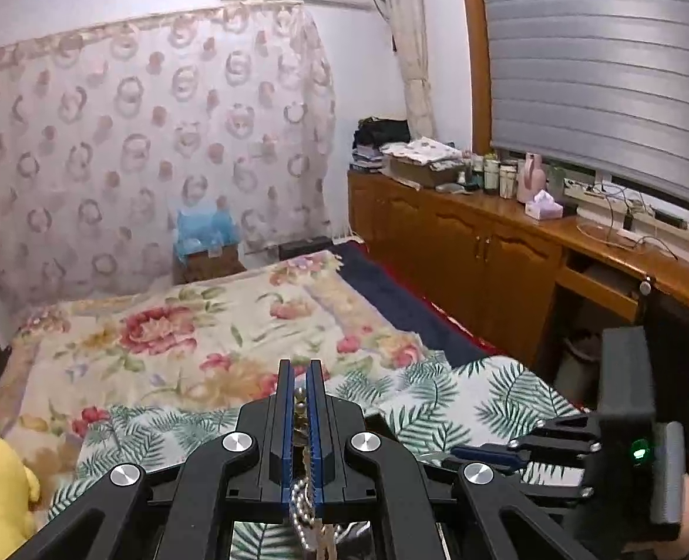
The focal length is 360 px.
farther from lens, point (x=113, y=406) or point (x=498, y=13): Point (x=498, y=13)
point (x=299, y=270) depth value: 1.48 meters
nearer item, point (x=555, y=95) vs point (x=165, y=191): Point (x=555, y=95)
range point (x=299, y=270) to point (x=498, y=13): 1.78 meters
